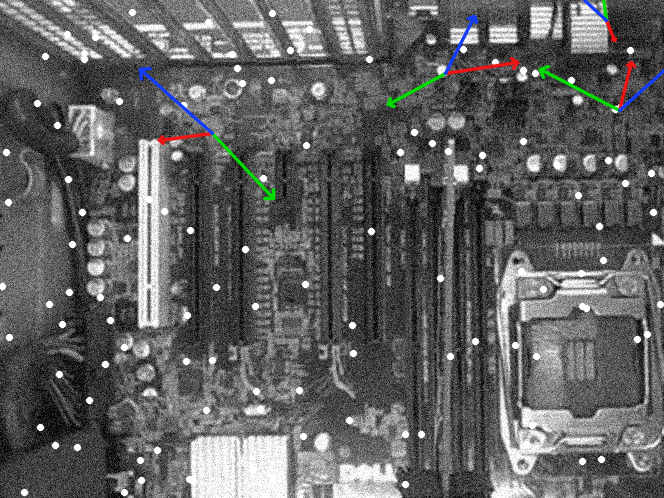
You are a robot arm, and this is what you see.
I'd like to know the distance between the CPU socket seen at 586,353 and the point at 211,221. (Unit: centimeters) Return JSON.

{"result_cm": 18.6}

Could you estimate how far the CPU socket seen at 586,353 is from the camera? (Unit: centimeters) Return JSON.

{"result_cm": 31.1}

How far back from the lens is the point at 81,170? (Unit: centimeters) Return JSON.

{"result_cm": 33.6}

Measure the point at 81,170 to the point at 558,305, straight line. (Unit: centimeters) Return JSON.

{"result_cm": 23.1}

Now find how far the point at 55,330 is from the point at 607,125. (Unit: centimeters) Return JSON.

{"result_cm": 27.1}

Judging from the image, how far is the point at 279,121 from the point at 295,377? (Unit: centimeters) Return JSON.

{"result_cm": 12.1}

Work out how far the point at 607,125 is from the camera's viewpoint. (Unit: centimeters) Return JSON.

{"result_cm": 31.6}

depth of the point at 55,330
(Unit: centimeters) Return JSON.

{"result_cm": 32.3}

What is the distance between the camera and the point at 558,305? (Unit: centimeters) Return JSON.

{"result_cm": 30.9}

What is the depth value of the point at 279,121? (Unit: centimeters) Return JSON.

{"result_cm": 33.4}

